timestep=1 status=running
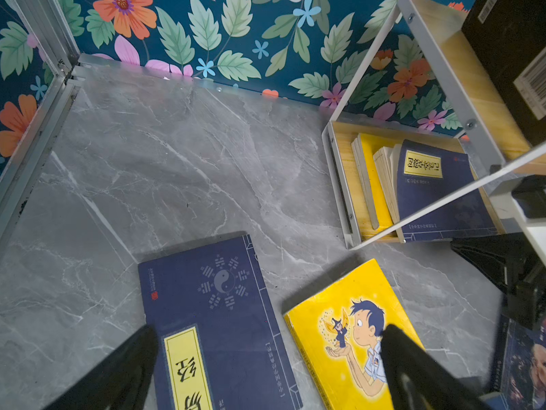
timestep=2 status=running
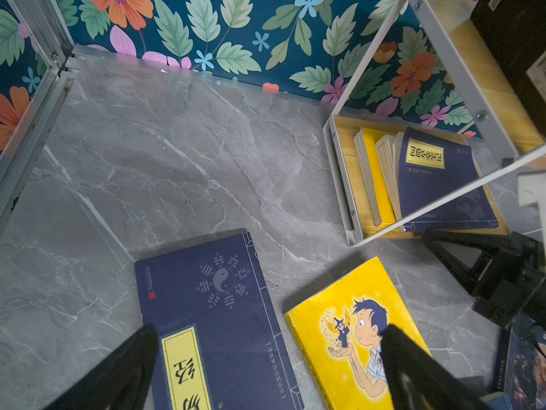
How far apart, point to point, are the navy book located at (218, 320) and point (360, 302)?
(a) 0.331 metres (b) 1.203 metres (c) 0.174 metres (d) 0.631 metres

c

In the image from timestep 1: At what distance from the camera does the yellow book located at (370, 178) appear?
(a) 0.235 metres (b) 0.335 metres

b

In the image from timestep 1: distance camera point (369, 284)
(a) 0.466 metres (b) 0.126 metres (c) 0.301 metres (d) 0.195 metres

c

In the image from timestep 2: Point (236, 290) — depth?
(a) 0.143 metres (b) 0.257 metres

b

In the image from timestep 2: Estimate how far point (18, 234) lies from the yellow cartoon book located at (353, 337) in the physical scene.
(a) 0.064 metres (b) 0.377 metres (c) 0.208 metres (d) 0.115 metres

b

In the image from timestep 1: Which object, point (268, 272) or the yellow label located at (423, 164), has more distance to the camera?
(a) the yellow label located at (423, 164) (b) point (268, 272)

a

